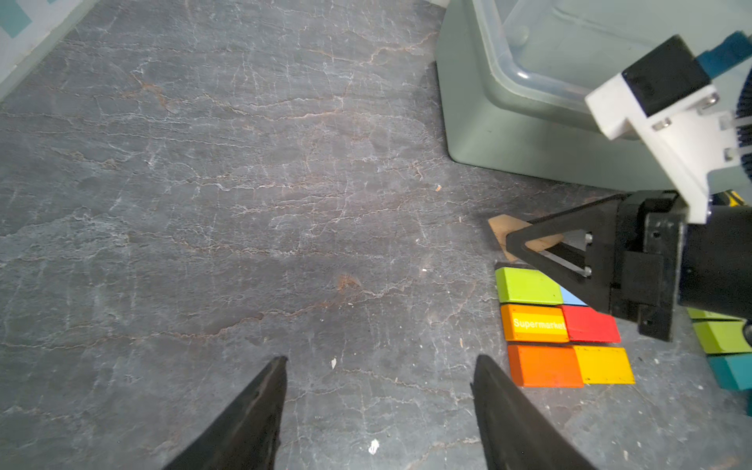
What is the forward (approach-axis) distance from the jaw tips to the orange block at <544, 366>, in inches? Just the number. 3.5
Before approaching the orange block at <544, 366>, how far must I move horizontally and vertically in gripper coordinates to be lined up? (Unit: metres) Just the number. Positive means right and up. 0.142, -0.113
